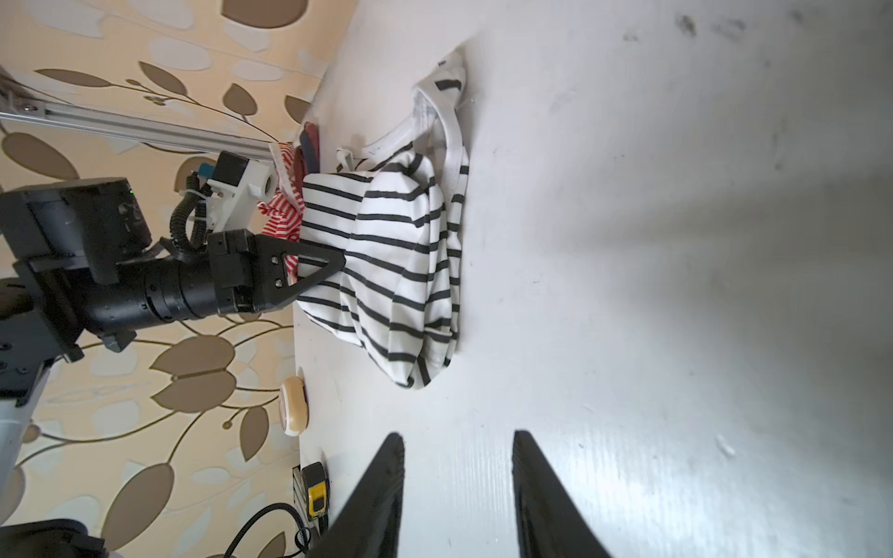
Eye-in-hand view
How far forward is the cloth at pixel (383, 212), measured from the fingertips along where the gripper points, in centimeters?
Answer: 18.8
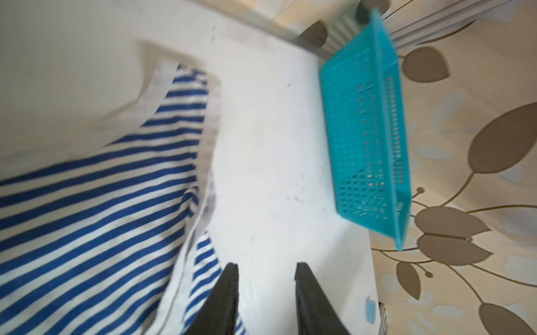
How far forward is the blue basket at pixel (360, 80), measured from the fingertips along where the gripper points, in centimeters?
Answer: 25.2
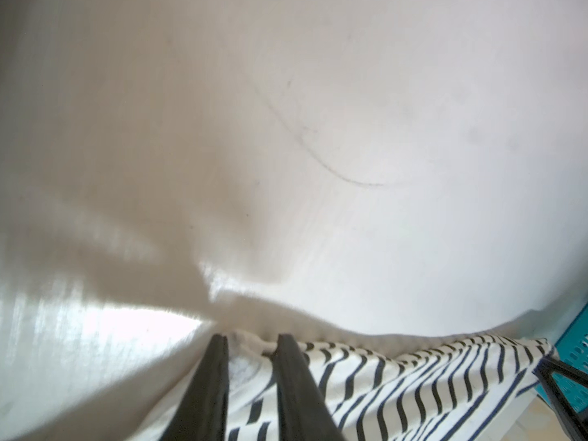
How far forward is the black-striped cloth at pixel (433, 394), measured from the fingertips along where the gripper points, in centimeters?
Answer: 6.7
